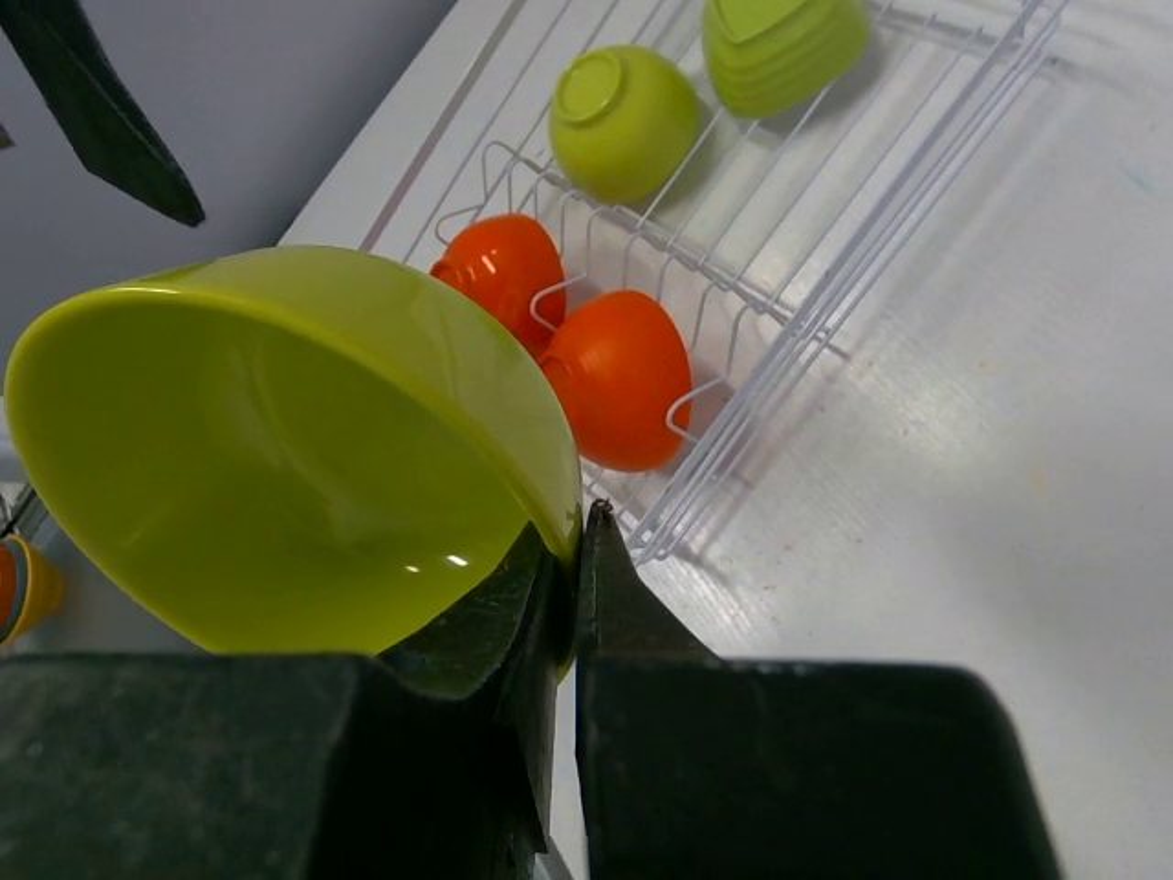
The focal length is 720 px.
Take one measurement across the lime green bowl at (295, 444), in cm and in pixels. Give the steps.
Physical size ~ 10.4 cm
Edges: (54, 515), (553, 393)
Size in the image = sqrt((553 - 54)**2 + (515 - 393)**2) = 514 px
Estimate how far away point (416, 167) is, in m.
0.670
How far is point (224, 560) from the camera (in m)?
0.170
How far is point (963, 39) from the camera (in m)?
0.438
